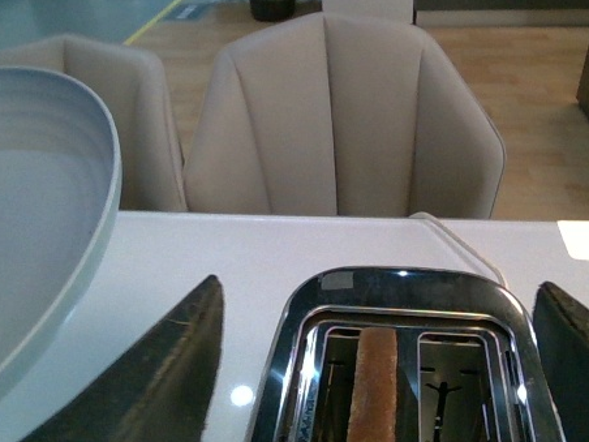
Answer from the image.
> In 3D, how far are the fingertips from the plate near (0, 239)? [cm]
18.2
> Please state the horizontal and vertical adjustment that aligns the gripper's axis with the chrome toaster near (405, 297). [cm] Positive means left and up.
(-3.2, -14.5)
> How far ahead, along the approach direction, is the bread near (375, 408) from the gripper fingers? [cm]
5.7
> Does the TCP fall short of the chrome toaster near (405, 297) after 8 cm along its heading? True or false?
true
